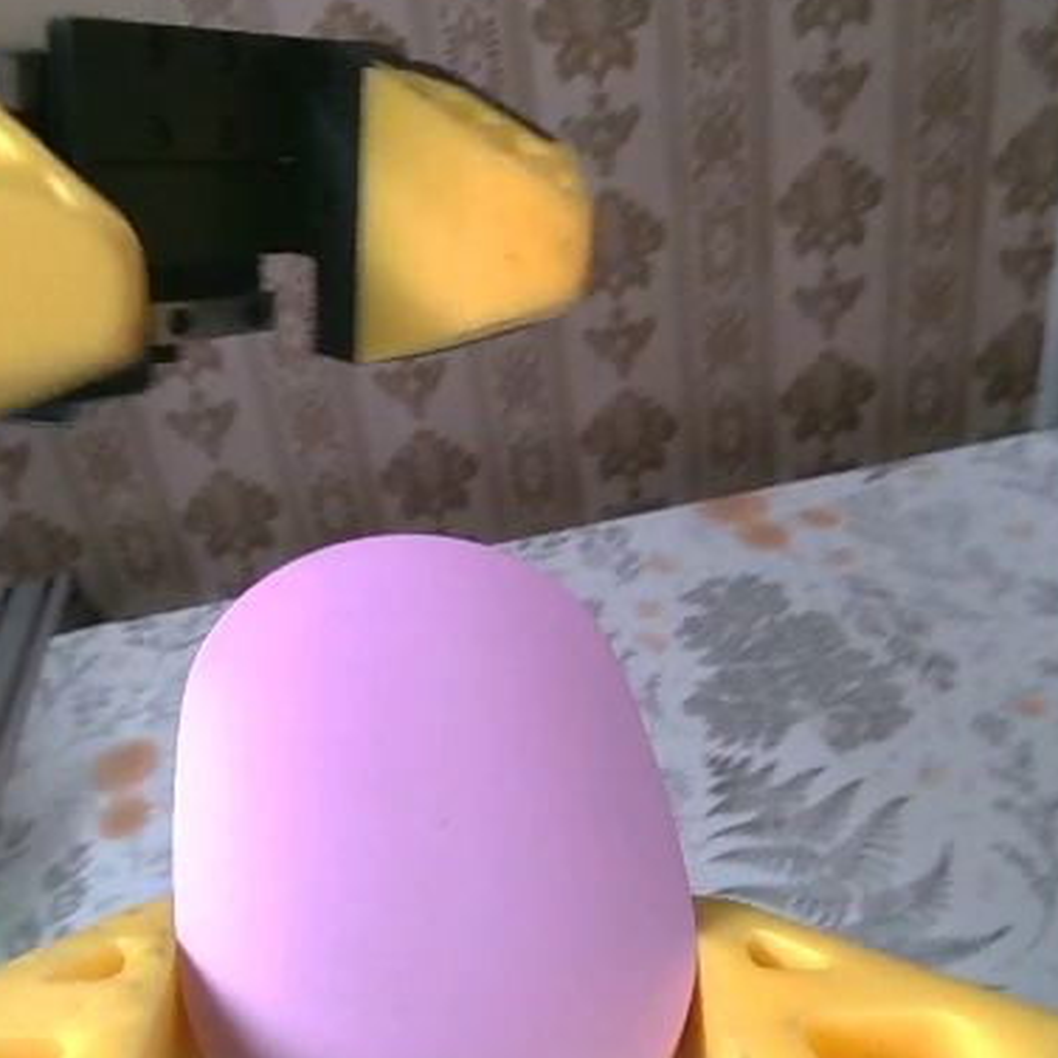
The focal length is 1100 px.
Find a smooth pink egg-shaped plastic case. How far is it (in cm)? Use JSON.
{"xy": [434, 910], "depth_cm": 7.8}
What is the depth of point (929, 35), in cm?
65.2
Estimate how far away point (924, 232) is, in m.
0.715
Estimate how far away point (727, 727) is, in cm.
53.8
